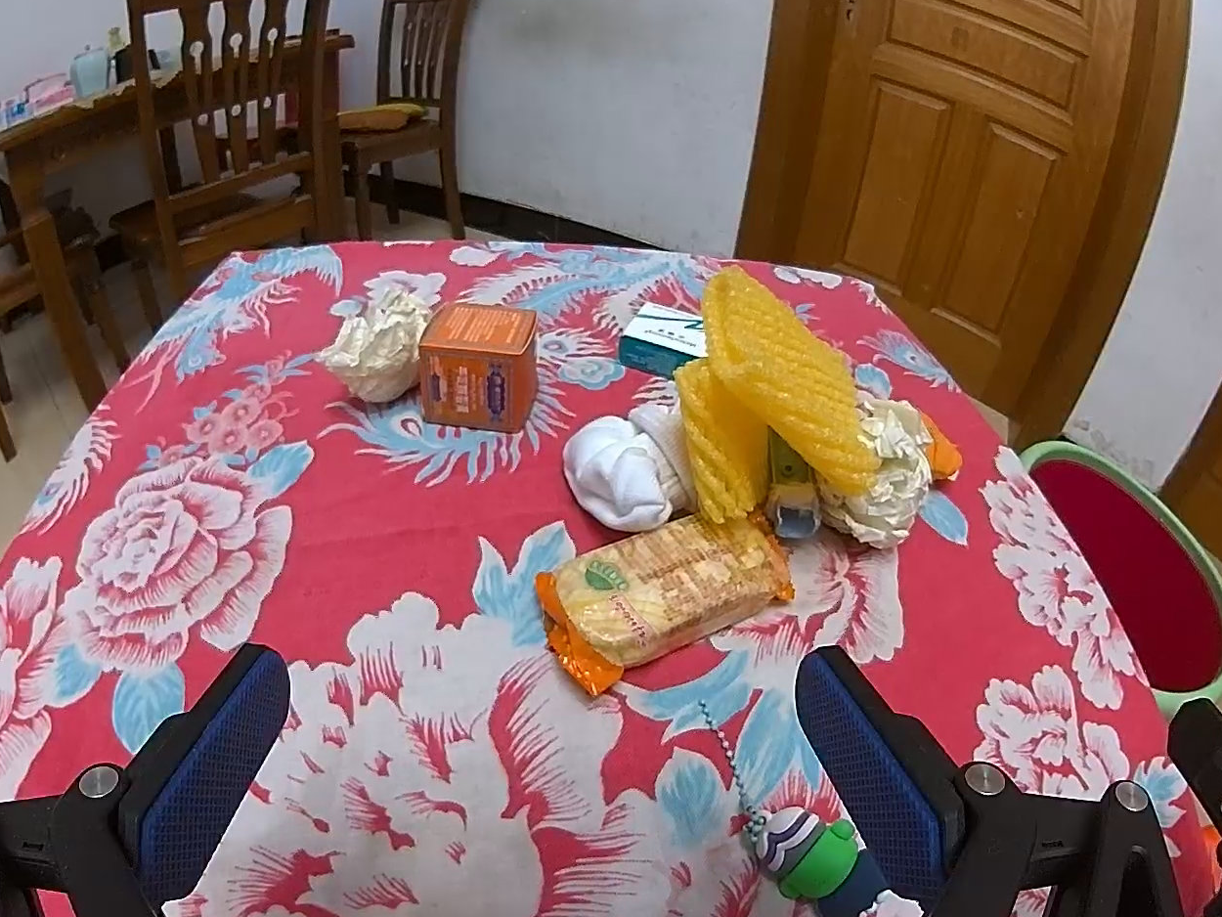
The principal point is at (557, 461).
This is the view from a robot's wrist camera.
Input: Measured from the camera, what are the coordinates of the orange-ended cracker packet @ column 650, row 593 along x forward, y right, z down? Please use cm.
Output: (19.6, 3.4, 3.9)
